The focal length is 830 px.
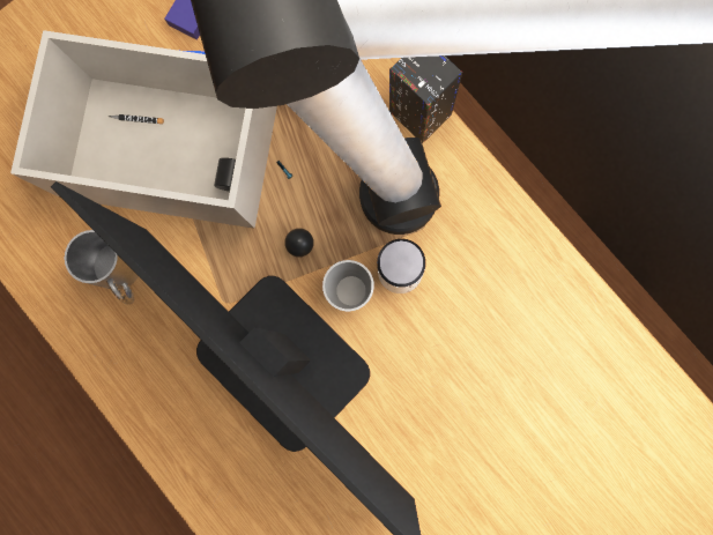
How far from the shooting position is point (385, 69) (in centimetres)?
127.4

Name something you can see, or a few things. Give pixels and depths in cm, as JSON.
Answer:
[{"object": "mug", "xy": [97, 262], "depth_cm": 125.5}, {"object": "ball", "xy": [298, 242], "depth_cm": 120.6}, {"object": "can", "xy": [401, 266], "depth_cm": 111.8}, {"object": "monitor", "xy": [268, 359], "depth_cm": 95.3}]

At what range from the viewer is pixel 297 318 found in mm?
1227

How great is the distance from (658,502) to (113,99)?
100.2cm

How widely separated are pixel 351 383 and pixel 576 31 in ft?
2.43

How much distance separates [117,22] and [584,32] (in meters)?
0.93

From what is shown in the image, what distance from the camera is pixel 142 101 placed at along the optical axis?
1.28 metres

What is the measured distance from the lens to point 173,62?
1.14 metres

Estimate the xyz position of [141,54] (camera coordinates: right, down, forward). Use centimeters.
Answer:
(-29.2, -28.9, 112.7)

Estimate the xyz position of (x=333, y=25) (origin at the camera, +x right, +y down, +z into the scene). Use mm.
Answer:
(-13, -140, 479)

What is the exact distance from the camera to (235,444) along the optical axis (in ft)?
4.01

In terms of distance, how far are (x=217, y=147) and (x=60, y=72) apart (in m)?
0.24

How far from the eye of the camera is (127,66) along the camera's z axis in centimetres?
119.1

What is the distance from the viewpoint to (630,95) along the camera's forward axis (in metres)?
1.25

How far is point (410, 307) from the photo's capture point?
4.046ft
